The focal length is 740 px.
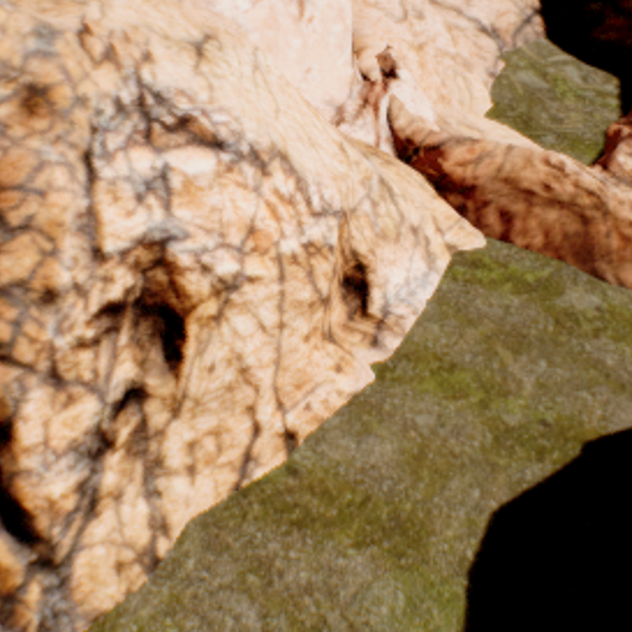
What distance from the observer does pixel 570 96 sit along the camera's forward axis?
2061 centimetres

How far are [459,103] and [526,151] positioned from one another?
354 cm

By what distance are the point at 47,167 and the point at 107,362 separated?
2459 mm

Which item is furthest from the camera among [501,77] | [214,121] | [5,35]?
[501,77]

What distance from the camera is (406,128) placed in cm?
1698

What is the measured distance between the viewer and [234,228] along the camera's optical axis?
10459 mm

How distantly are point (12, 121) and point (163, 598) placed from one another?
6.53 meters

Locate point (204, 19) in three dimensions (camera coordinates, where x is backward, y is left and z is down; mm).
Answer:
(-11779, 1804, -4883)

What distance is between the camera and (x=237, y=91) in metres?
10.7

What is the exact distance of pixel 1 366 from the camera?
8.82 meters

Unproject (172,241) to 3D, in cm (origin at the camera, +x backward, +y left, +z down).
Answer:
(-981, 181, -102)

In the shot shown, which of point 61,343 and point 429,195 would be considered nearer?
point 61,343

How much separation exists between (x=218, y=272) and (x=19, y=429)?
2.98 m

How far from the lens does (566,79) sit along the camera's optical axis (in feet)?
69.6

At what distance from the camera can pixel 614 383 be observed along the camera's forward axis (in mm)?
13173

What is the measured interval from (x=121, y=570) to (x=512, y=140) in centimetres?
1264

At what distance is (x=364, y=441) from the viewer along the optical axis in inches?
491

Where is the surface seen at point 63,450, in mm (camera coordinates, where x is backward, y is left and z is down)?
(-9462, 2890, 1472)

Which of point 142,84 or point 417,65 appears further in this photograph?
point 417,65

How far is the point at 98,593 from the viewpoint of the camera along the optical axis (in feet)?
35.3

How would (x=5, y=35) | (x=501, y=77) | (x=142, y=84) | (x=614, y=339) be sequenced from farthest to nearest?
(x=501, y=77), (x=614, y=339), (x=142, y=84), (x=5, y=35)

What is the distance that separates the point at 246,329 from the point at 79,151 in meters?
3.46
